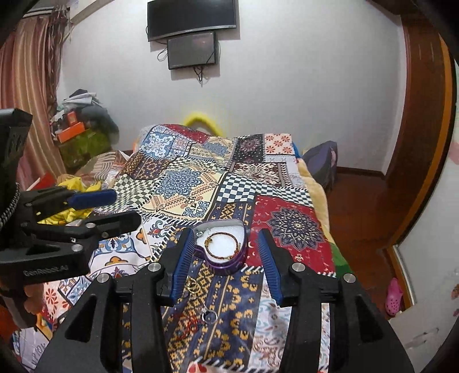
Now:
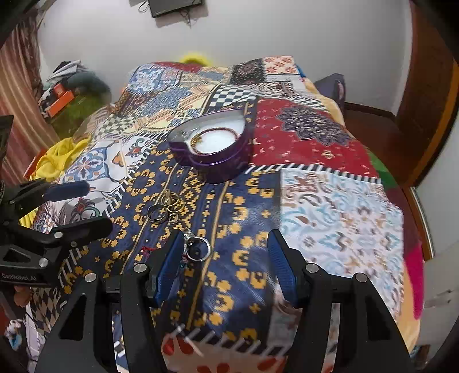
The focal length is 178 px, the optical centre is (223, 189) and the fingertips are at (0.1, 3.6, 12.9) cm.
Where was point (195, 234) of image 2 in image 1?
[208, 308]
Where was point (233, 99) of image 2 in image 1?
[236, 196]
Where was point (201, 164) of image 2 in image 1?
[213, 265]
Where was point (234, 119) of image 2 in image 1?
[235, 225]
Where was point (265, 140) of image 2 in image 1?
[257, 245]
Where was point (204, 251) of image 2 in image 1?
[214, 318]
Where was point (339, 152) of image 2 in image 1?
[308, 255]
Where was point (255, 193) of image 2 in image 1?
[246, 287]
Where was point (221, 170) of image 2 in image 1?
[226, 269]
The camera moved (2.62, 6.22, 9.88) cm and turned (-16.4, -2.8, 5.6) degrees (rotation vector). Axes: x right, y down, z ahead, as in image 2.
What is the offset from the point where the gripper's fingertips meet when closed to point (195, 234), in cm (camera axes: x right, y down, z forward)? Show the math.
Match in image 1: (208, 308)
Lens distortion: large, but it mostly cancels out here
Without the rotation = (208, 308) rotated by (16.4, 2.8, -5.6) degrees = (226, 245)
Disparity in x = 226 − 195 = 31 px
Pixels from centre = 226 − 223 = 3 px
Depth = (focal length × move right − pixels from centre × move ahead) / disparity = (178 × 2.62 − 3 × 9.88) / 31 = (466.36 − 29.64) / 31 = 436.72 / 31 = 14.1 cm
Right of the camera ≈ -2.3 cm
Down from the camera ≈ 3.7 cm
Offset = (right, down, depth) − fingertips = (-2.3, 3.7, 14.1) − (0.1, 3.6, 12.9) = (-2.4, 0.1, 1.2) cm
Between the fingers? maybe
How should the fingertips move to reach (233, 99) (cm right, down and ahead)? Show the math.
Match in image 1: (236, 196)
Lens distortion: too large to triangulate
Depth ≈ 30.3 cm
Right of the camera ≈ 1.9 cm
Down from the camera ≈ -16.9 cm
Offset = (right, down, depth) − fingertips = (1.9, -16.9, 30.3) − (0.1, 3.6, 12.9) = (1.8, -20.5, 17.4) cm
Between the fingers? no
